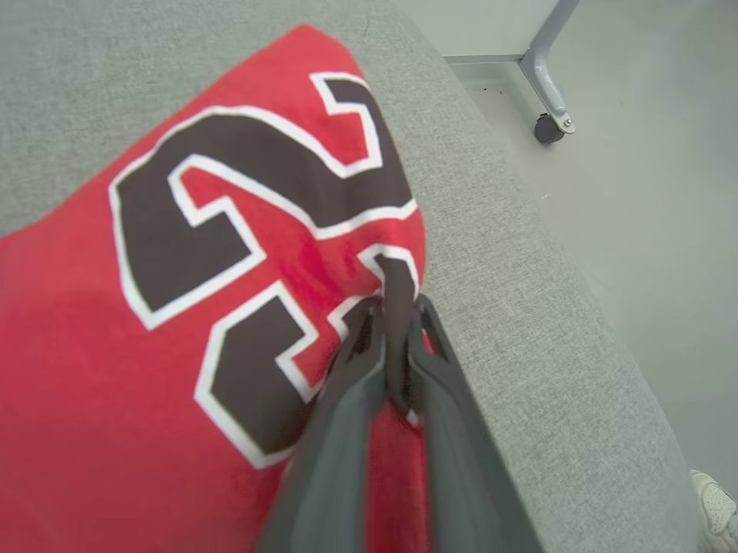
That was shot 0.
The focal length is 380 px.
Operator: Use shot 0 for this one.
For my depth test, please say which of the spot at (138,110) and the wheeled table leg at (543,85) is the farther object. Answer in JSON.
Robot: {"result": "wheeled table leg at (543,85)"}
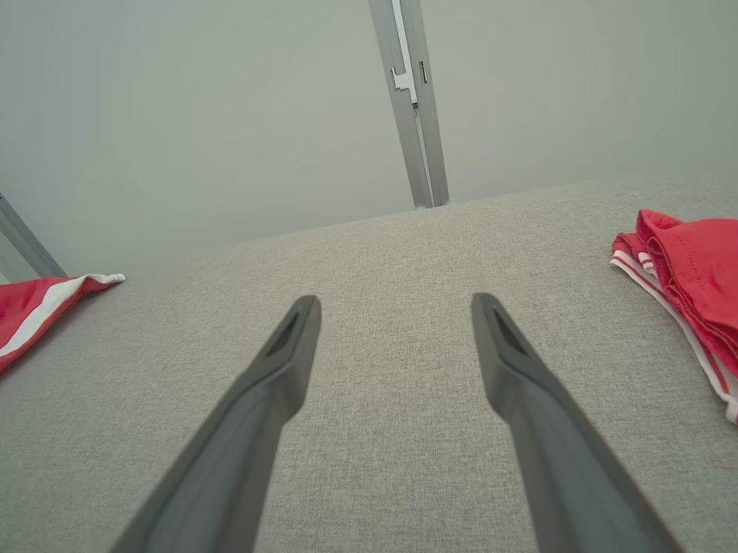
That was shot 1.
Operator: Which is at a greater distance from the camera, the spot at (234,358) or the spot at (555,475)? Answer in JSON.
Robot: {"result": "spot at (234,358)"}
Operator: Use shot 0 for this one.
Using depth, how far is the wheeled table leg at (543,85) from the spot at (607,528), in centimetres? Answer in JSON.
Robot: {"result_cm": 79.1}
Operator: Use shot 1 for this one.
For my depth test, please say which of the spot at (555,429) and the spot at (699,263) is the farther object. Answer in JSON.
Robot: {"result": "spot at (699,263)"}
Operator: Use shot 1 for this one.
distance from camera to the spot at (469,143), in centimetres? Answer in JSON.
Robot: {"result_cm": 71.5}
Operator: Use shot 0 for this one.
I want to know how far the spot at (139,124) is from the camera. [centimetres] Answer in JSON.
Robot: {"result_cm": 19.0}
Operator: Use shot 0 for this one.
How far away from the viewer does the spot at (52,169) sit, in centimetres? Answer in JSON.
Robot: {"result_cm": 16.9}
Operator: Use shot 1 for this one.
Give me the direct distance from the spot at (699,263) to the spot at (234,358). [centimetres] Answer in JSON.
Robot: {"result_cm": 34.5}
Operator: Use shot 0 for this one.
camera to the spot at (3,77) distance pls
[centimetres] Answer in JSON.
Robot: {"result_cm": 18.2}
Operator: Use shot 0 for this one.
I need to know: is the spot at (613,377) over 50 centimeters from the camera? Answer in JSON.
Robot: {"result": false}
